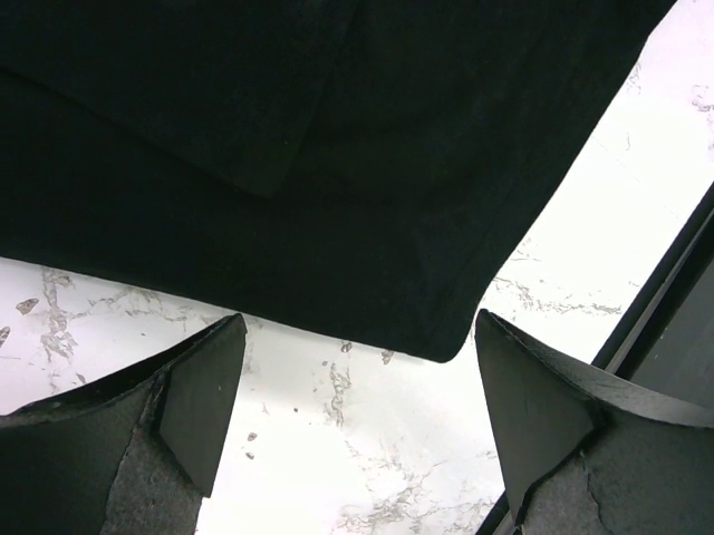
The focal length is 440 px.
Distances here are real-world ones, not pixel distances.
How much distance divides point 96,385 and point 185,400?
0.019 metres

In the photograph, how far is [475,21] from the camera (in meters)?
0.211

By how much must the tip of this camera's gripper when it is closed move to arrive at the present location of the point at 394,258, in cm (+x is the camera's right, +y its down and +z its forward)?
(1.8, -2.4, 8.0)

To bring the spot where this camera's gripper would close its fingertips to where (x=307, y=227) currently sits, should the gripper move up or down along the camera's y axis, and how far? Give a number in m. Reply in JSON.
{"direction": "up", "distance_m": 0.039}

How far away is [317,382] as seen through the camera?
239mm

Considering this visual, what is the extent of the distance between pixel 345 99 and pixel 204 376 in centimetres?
14.4

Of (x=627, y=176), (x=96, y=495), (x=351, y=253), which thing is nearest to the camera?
(x=96, y=495)

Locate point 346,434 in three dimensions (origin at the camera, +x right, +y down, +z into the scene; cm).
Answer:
(-1.0, 9.6, 25.3)

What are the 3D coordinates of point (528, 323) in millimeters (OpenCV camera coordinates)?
(102, 34, 271)

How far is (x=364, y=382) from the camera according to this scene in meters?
0.248

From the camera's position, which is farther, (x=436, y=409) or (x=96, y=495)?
(x=436, y=409)

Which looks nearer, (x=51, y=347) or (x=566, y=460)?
(x=566, y=460)

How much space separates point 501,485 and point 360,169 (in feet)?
0.783

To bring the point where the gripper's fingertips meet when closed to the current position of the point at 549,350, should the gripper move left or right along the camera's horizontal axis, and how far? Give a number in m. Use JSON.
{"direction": "right", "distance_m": 0.047}

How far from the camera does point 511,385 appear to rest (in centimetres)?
11.2

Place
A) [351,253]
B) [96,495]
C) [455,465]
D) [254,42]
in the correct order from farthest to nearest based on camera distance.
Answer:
[455,465] → [351,253] → [254,42] → [96,495]

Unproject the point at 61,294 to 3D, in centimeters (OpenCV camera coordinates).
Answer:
(-13.4, 1.1, 19.2)

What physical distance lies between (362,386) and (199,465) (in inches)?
5.82

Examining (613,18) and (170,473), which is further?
(613,18)

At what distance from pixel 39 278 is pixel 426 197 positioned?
18.2 centimetres

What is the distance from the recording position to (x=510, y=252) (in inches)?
9.92

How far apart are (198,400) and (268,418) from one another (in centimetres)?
14.0

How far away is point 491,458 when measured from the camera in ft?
0.958

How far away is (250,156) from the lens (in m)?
0.196

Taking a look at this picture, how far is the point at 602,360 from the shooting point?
30.0cm

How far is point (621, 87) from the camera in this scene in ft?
0.808

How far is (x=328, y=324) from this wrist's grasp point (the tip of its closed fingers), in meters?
0.083
